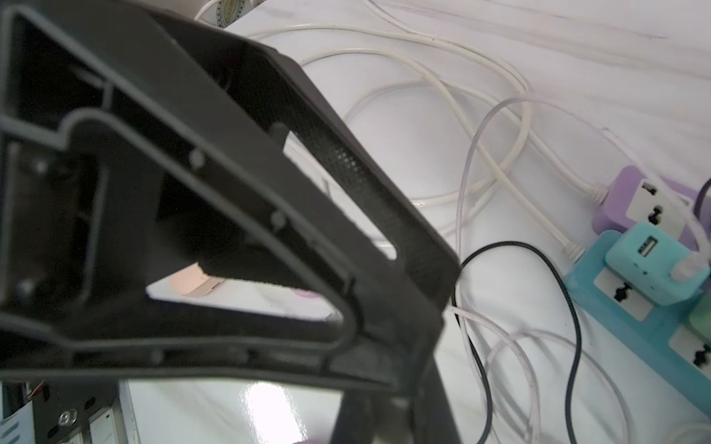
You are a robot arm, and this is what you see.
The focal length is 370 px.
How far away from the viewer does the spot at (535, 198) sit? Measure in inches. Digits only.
12.1
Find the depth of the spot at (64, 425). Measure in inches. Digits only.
13.8
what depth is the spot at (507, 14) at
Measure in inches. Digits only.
15.1
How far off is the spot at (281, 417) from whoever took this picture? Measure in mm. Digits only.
309
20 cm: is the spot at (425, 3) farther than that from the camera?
yes
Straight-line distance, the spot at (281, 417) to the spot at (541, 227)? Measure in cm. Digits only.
24.8
